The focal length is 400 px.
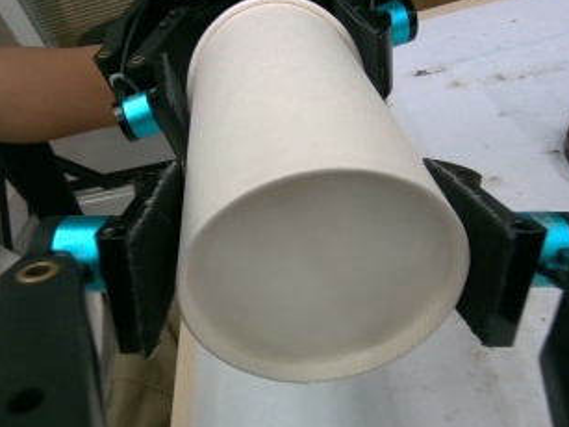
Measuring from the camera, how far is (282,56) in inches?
3.82

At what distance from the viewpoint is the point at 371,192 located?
0.242 feet

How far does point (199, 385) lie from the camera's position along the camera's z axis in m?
0.21

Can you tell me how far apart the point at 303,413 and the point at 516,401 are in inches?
3.68

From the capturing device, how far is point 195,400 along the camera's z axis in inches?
8.23

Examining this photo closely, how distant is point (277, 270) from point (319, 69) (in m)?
0.05

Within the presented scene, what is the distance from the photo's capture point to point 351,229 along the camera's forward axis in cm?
7.7

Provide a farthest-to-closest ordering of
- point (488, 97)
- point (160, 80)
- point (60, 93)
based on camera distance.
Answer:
point (488, 97) → point (60, 93) → point (160, 80)

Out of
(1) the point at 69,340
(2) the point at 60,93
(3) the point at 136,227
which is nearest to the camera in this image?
(1) the point at 69,340

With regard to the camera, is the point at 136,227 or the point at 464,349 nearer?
the point at 136,227

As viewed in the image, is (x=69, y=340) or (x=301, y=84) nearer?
(x=69, y=340)

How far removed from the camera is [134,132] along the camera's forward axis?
137 mm

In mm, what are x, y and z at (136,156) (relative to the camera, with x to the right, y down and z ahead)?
(-602, -229, 1611)

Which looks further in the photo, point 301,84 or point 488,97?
point 488,97

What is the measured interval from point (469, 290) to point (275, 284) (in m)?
0.04

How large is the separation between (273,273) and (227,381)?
15.4 cm

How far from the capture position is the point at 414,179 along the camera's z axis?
72 mm

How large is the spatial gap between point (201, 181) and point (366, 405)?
6.10 inches

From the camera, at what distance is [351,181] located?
72mm

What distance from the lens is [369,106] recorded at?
3.38 inches

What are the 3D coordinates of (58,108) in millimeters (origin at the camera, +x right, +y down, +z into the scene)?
(-190, -88, 329)

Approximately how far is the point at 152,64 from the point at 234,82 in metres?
0.06

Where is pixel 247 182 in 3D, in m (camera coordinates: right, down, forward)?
(-0.006, -0.005, 0.070)
